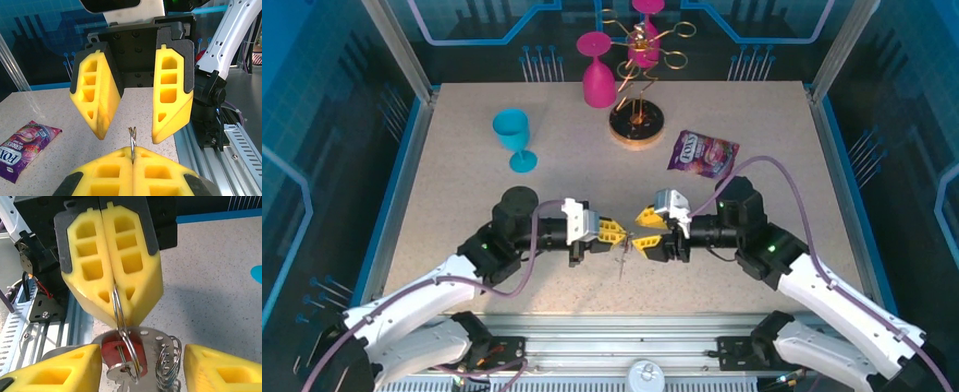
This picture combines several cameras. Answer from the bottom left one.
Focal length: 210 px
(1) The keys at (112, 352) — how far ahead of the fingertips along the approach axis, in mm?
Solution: 5
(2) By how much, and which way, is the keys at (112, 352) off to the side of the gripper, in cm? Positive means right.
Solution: -1.4
